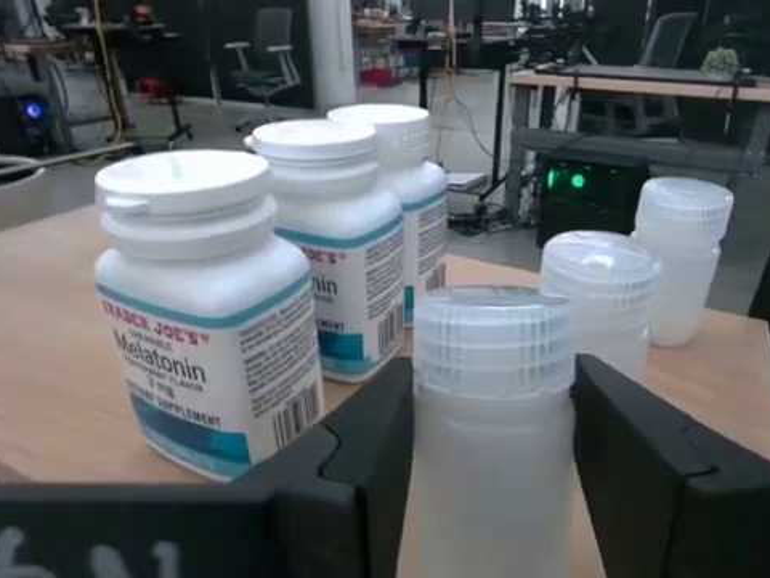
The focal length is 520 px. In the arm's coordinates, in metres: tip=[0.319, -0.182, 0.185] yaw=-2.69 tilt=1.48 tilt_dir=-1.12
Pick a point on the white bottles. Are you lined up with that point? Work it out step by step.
White bottles: at (220, 305)
Spot straight below the gripper: (483, 570)
Offset right in the image ~ -0.065 m
Offset up in the image ~ 0.028 m
Image right, in the arm's axes = (cos(yaw), sin(yaw)) = (cos(-2.69), sin(-2.69)) = (-0.900, -0.436)
Image up, in the arm's axes = (-sin(yaw), cos(yaw)) = (0.436, -0.900)
Move = offset right * image right + offset up * image up = -0.065 * (-0.900, -0.436) + 0.028 * (0.436, -0.900) = (0.071, 0.003) m
Target = tip + move = (0.319, -0.182) + (0.071, 0.003) = (0.390, -0.179) m
Length of the move = sqrt(0.071**2 + 0.003**2) = 0.071 m
Lined up (within 0.02 m)? 0.071 >= 0.02, so no
